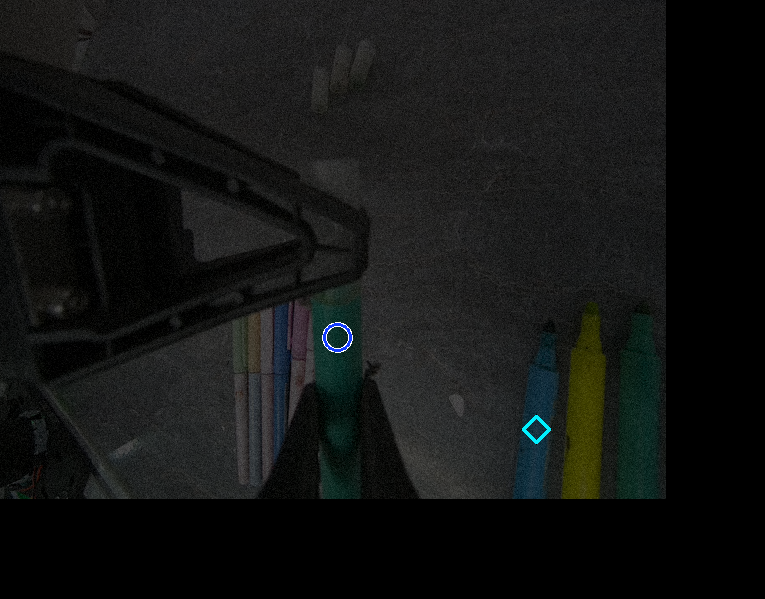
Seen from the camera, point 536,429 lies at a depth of 0.160 metres.
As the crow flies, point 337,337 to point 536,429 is 0.154 metres.
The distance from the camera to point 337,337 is 0.083 metres.
